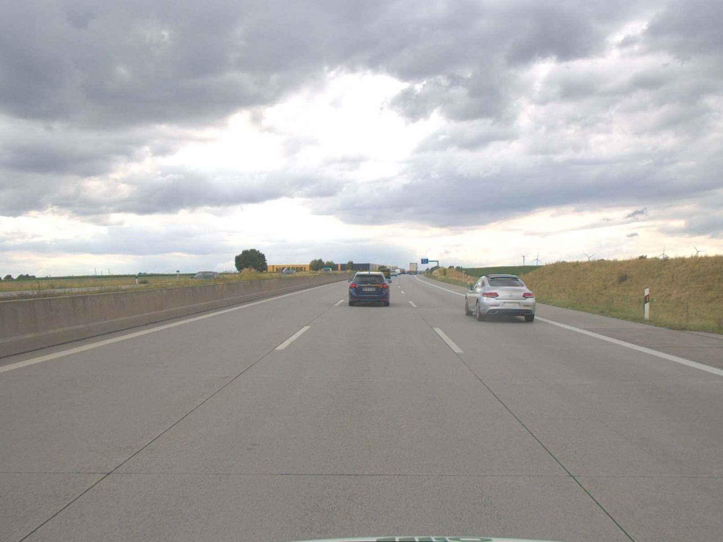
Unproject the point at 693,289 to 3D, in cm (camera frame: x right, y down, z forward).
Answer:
(2985, 160, 6435)

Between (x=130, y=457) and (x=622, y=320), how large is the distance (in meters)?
20.2

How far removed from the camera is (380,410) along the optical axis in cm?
812

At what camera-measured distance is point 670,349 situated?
47.8 feet

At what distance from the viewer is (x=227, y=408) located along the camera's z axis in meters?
8.22

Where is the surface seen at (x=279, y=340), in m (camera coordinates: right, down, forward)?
(-1.79, 1.46, 16.14)

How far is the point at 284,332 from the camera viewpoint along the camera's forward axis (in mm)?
18286

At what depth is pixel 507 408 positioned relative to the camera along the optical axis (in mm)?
8132

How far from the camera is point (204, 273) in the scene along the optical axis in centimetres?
3564

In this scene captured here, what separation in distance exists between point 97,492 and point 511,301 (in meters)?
16.8

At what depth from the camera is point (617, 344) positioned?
15.5m

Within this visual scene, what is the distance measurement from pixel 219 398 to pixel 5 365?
480 cm

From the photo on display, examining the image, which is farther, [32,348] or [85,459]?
[32,348]

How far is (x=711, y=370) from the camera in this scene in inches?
451

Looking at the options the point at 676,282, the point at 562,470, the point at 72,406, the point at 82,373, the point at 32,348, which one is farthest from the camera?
the point at 676,282

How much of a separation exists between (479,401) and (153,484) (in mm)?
4384

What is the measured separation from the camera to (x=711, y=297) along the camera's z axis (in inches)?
2309

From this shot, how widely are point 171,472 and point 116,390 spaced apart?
421 cm

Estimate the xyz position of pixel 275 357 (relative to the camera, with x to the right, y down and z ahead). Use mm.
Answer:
(-1504, 1453, 12892)

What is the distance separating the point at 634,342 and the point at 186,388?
10.5m

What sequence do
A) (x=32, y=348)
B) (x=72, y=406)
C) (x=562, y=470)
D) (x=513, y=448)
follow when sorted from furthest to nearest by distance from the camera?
(x=32, y=348), (x=72, y=406), (x=513, y=448), (x=562, y=470)

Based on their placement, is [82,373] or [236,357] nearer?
[82,373]
